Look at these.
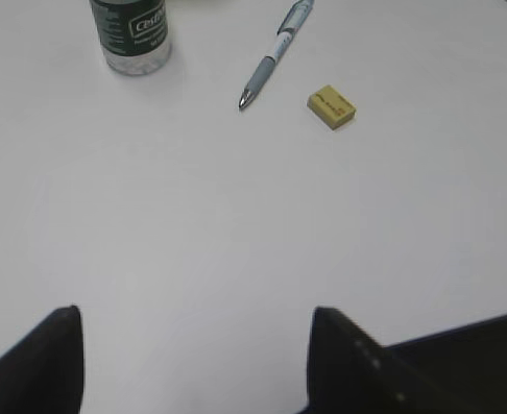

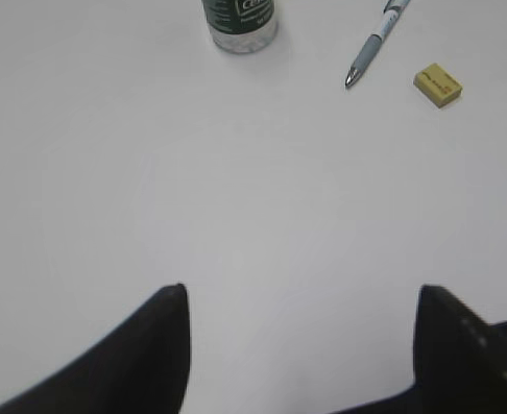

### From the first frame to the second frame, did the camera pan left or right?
Left

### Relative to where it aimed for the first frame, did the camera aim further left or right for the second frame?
Left

